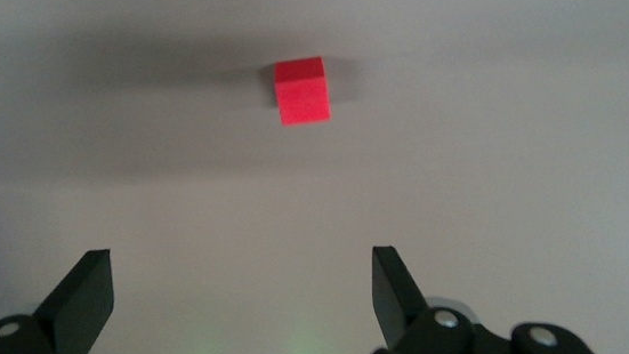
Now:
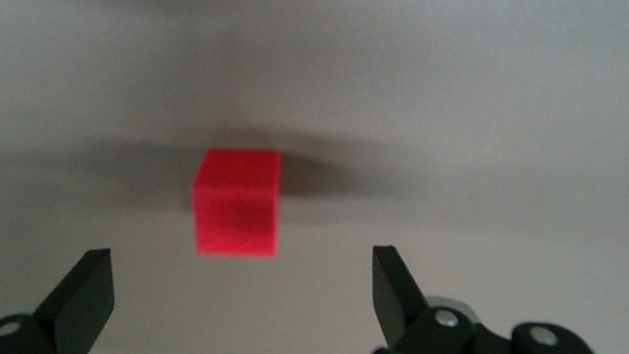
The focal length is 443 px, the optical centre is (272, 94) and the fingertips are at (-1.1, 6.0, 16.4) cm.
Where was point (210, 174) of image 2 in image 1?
[282, 75]
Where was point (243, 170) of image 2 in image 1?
[303, 70]
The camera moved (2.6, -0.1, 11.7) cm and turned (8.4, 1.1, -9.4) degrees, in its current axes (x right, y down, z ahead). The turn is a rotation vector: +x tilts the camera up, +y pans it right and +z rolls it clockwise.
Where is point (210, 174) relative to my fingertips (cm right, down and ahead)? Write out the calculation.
Same point in image 1: (282, 75)
Lens distortion: small
Corrected for the turn = (282, 75) rotated by (-8.4, -1.1, 9.4) degrees = (271, 141)
Parallax in x = 271 - 210 = 61 px
Pixels from centre = 271 - 272 = -1 px
Depth = (focal length * move right - pixels from centre * move ahead) / parallax = (443 * 2.6 - (-1) * 11.7) / 61 = (1151.8 - (-11.7)) / 61 = 1163.5 / 61 = 19.1 cm
Right of the camera = (x - centre x) * depth / focal length = (210 - 272) * 19.1 / 443 = -2.7 cm
Down from the camera = (y - centre y) * depth / focal length = (174 - 94) * 19.1 / 443 = 3.4 cm
Offset = (right, down, depth) - fingertips = (-2.7, 3.4, 19.1) - (-1.1, 6.0, 16.4) = (-1.6, -2.6, 2.7) cm
Is that point where the fingertips would close? no
